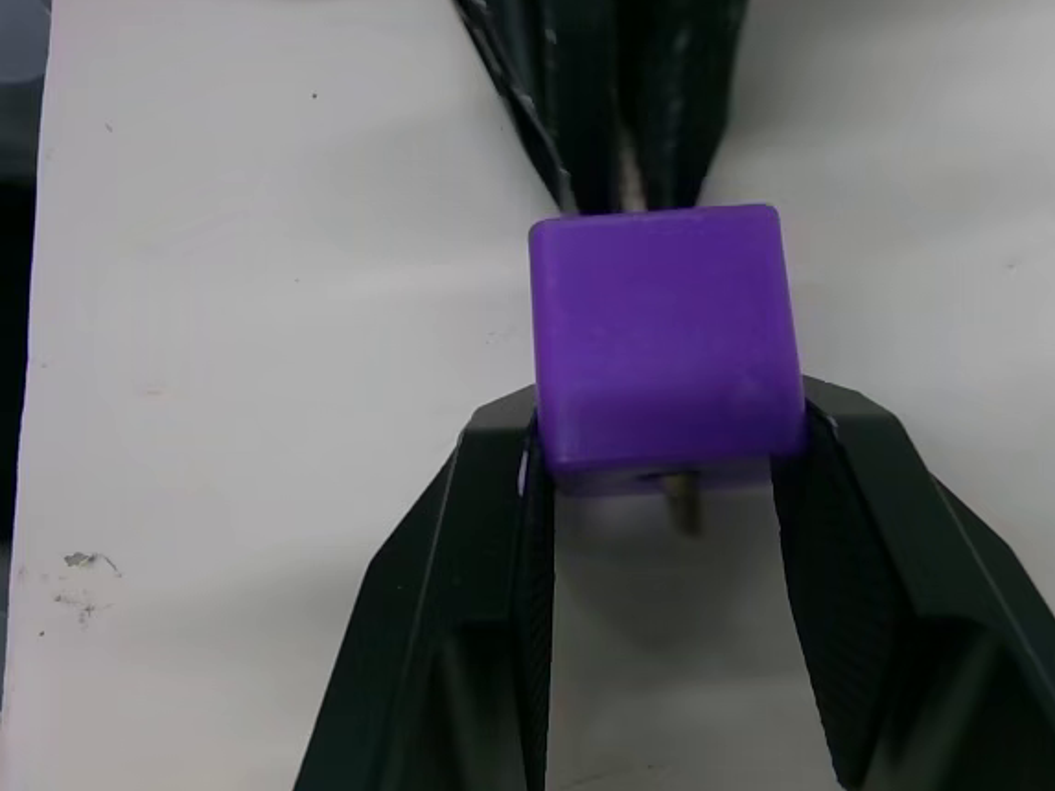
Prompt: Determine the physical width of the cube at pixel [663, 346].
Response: about 28 millimetres

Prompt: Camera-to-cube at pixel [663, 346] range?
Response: about 77 millimetres

